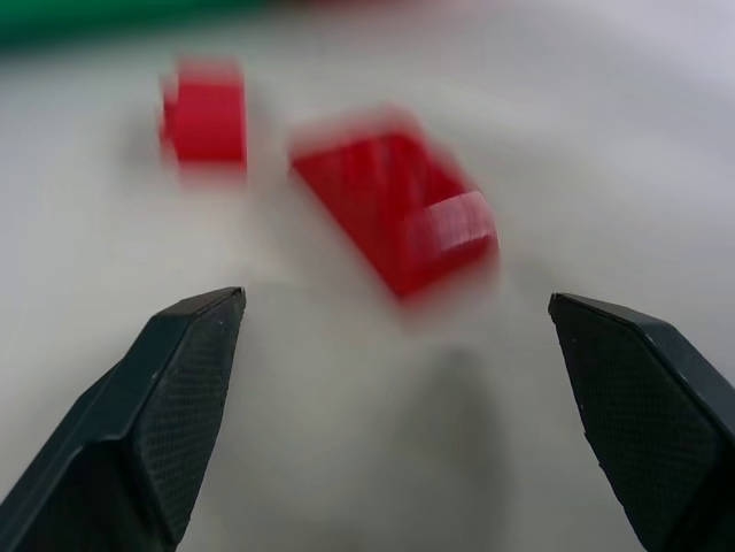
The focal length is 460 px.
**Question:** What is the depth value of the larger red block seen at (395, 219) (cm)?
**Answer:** 12.0 centimetres.

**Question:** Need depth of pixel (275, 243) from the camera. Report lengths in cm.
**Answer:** 12.1 centimetres.

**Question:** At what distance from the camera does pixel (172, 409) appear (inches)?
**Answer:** 2.6 inches.

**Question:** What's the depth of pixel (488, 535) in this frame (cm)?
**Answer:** 8.0 centimetres.

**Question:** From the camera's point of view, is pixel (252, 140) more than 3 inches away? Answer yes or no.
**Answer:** Yes.

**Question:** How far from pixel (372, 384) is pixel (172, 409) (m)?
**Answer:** 0.047 metres.

